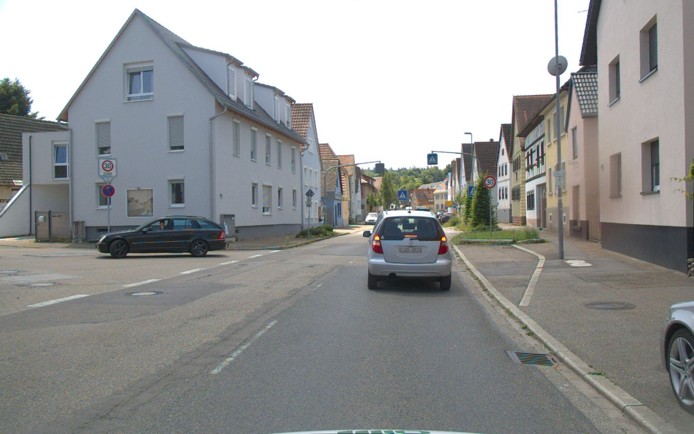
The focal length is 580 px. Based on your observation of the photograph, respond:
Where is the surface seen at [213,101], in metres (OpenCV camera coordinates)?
(-6.78, -5.21, 28.48)

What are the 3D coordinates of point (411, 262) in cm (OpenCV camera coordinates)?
(119, 95, 1179)

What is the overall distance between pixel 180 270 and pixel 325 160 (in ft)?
151

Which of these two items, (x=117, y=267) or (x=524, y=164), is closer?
(x=117, y=267)

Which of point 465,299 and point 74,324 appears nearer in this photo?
point 74,324

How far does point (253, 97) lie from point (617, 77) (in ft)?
82.4

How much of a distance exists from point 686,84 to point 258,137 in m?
25.6

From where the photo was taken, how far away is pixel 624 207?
17360 millimetres

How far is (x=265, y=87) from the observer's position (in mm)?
38551

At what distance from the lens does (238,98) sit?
33206 mm

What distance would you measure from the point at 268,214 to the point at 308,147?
13.4 meters

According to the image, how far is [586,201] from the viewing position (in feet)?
83.1

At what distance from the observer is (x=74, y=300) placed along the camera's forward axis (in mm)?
10426

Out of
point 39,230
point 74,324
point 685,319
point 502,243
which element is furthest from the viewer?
point 39,230

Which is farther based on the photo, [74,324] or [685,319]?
[74,324]

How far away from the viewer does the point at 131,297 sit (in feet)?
35.1

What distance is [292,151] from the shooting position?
42.5 m

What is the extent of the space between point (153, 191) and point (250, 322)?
23.0 m

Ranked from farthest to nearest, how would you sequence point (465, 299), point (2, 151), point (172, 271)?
point (2, 151)
point (172, 271)
point (465, 299)

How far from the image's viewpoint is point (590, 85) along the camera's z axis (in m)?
26.3

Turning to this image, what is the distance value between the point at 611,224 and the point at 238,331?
15.2 m

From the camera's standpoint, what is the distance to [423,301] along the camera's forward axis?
10.6m

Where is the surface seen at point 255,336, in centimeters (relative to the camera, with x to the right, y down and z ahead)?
(-123, 147, 735)
